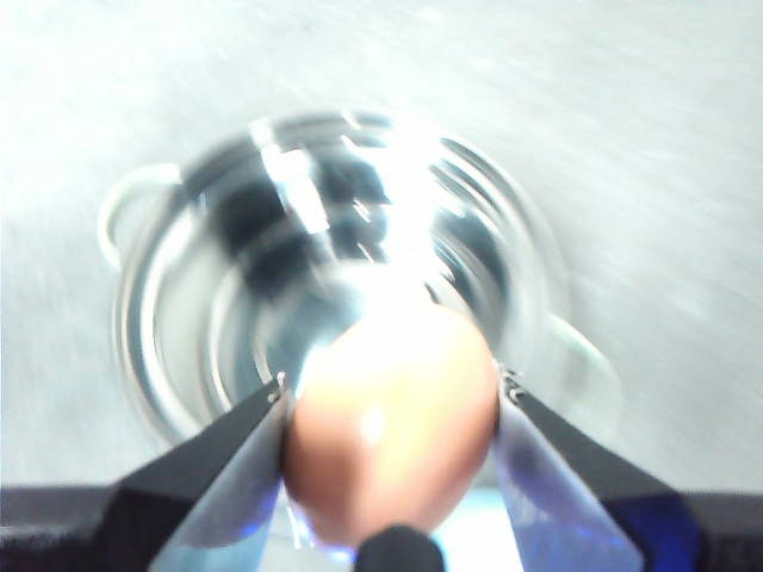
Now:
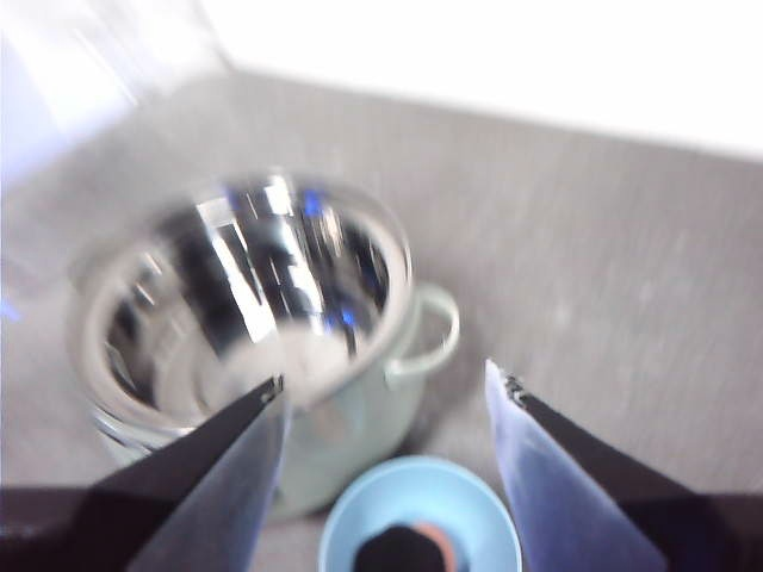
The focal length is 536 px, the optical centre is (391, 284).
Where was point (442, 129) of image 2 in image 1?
out of view
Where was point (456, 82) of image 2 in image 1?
out of view
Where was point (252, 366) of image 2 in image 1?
[310, 315]
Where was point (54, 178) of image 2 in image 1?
out of view
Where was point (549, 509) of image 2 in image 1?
on the gripper
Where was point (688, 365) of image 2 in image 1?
out of view
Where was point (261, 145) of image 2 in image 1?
out of view
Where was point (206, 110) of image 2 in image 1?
out of view
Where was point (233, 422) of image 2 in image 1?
on the gripper
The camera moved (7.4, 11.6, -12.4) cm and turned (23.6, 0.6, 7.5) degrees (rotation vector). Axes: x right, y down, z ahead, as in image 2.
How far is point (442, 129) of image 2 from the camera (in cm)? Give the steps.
Match in image 1: out of view, so can't triangulate
Depth by eye ≈ 75.6 cm
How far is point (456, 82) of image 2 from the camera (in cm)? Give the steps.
Match in image 1: out of view, so can't triangulate
Depth by eye ≈ 78.5 cm
